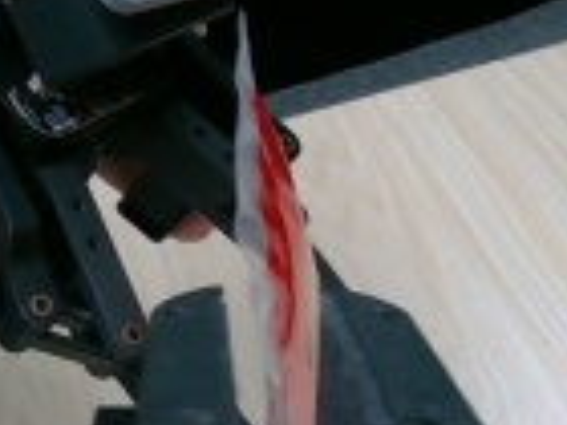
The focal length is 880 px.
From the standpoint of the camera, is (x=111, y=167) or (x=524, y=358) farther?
(x=524, y=358)

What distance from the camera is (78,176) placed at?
209 mm

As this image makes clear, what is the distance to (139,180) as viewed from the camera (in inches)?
9.76

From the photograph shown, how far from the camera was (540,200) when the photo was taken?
432mm

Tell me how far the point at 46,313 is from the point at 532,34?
4.605ft

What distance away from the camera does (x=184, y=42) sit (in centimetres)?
23.3

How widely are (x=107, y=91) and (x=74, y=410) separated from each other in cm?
18.9

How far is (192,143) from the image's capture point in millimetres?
231

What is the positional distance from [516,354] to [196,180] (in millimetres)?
188

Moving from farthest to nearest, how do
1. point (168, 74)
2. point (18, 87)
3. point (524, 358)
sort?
point (524, 358), point (168, 74), point (18, 87)

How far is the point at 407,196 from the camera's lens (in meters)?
0.441

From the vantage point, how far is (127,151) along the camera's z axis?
0.234 meters

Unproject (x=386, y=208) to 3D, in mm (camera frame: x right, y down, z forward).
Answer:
(49, -1, 436)

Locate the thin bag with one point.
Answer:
(273, 257)

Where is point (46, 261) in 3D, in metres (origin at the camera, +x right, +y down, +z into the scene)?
(-0.054, 0.011, 0.196)

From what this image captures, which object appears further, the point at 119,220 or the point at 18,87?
the point at 119,220

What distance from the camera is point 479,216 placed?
1.404 ft

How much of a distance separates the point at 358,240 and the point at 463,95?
0.124m
